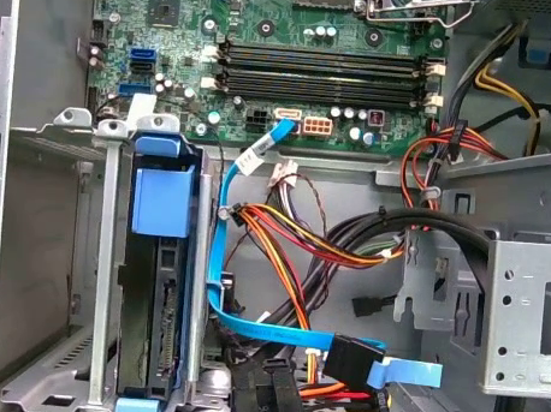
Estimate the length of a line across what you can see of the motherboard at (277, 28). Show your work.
Actual size: about 24.2 cm
Endpoints: (94, 19), (444, 37)
Size in pixels = sqrt((444 - 94)^2 + (37 - 19)^2) = 350 px
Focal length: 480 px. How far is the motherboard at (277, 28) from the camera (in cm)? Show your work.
Depth = focal length * actual size / size in pixels = 480 * 24.2 / 350 = 33.2 cm
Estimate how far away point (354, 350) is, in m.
0.157
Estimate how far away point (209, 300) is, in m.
0.255
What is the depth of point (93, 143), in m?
0.231
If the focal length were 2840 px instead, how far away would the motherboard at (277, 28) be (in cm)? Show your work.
Depth = focal length * actual size / size in pixels = 2840 * 24.2 / 350 = 196.4 cm
